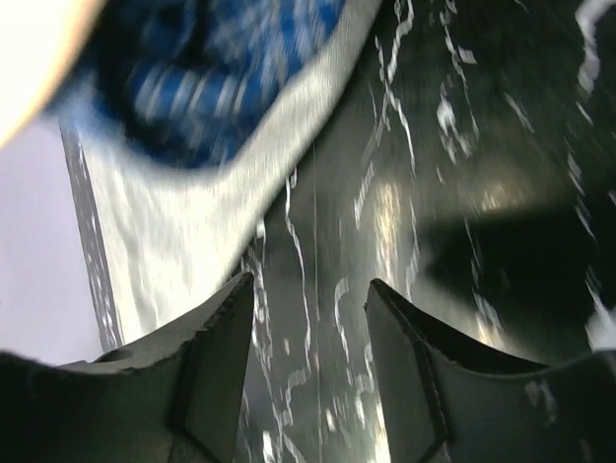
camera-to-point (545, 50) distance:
0.106 m.
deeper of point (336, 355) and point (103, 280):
Point (103, 280).
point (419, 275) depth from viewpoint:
0.150 m.
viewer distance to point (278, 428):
0.258 m.
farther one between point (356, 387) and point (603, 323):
Point (356, 387).
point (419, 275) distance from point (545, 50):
0.084 m.
